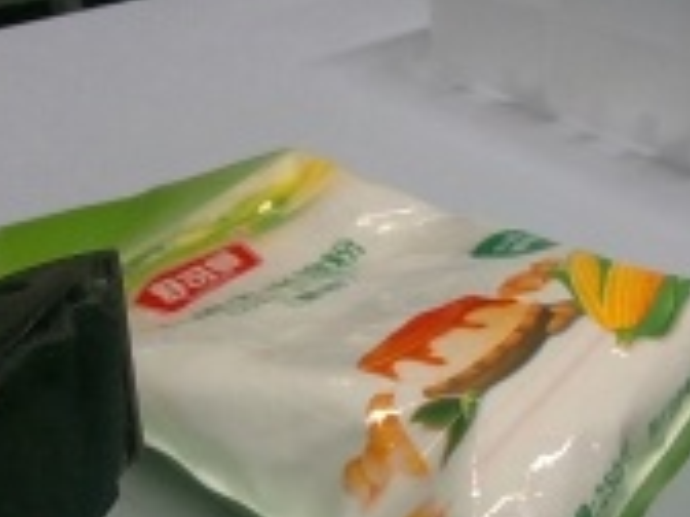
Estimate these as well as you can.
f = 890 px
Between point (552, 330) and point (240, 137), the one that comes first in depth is point (552, 330).
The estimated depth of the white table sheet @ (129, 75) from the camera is 448 millimeters.
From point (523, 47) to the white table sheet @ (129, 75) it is 190 millimeters.
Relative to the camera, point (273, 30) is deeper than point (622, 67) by 156 millimeters.
